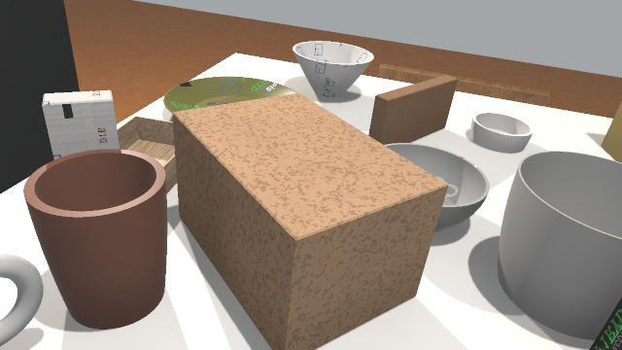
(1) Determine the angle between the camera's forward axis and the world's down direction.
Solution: 60 degrees
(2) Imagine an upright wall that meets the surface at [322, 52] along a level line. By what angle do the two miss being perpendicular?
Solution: 60 degrees
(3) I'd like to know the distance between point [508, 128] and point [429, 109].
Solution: 11 cm
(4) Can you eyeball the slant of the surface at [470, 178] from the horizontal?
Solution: 76 degrees
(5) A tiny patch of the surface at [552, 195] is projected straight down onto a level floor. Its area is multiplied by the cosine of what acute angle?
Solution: 83 degrees
